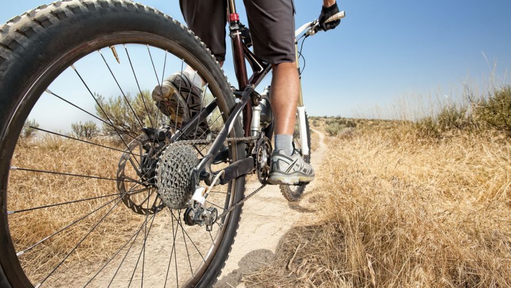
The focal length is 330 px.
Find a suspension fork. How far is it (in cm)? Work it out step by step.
Pixel: (301, 111)
Opposite edges: (296, 42), (305, 153)
Size in pixels = √((305 - 296)² + (153 - 42)²) = 111 px
Real size ≈ 50.0 cm
Distance = focal length × real size / size in pixels = 330 × 50.0 / 111 = 148.6 cm
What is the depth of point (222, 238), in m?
0.96
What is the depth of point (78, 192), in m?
1.49
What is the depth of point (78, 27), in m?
0.57
